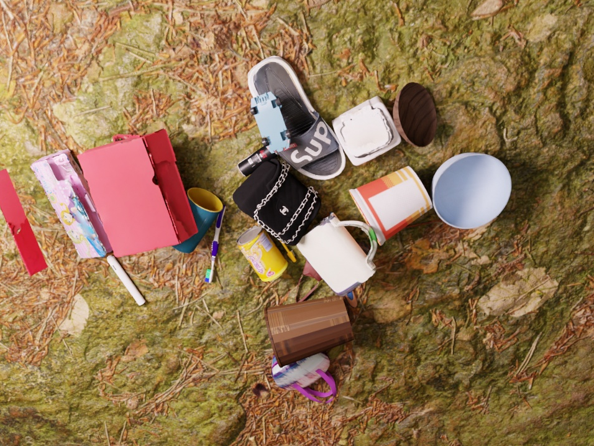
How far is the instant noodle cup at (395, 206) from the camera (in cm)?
110.8
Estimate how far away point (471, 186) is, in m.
1.066
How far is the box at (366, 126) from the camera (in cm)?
106.0
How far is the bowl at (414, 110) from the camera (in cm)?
105.4
